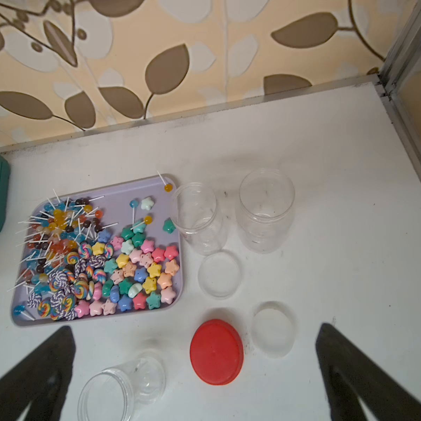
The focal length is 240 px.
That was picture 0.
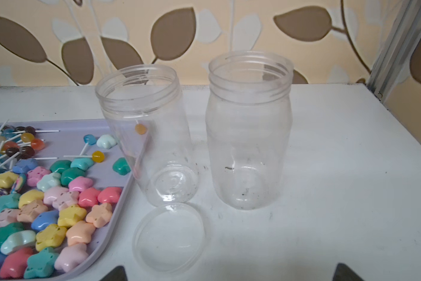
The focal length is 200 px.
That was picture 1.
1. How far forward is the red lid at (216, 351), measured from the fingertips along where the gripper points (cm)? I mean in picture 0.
about 13.0 centimeters
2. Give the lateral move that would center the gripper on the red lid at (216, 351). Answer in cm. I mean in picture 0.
right 3.3 centimeters
